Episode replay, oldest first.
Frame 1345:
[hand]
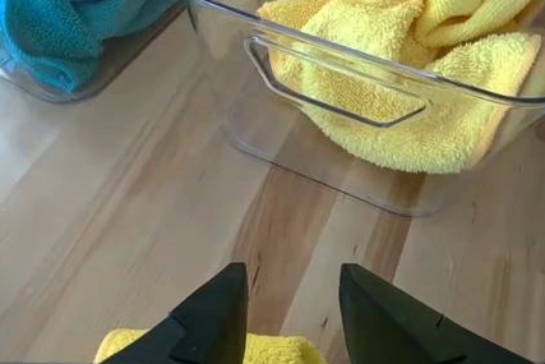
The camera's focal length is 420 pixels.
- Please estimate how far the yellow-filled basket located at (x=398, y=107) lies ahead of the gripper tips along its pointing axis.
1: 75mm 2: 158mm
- 1
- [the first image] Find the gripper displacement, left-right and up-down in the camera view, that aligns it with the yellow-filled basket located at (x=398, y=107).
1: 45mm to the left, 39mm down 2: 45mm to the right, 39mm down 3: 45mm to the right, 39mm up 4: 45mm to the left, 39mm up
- 3
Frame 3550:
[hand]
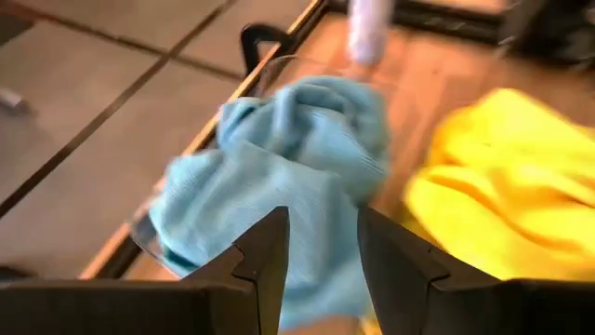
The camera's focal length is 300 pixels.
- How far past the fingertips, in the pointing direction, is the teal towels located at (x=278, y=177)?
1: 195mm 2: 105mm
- 2
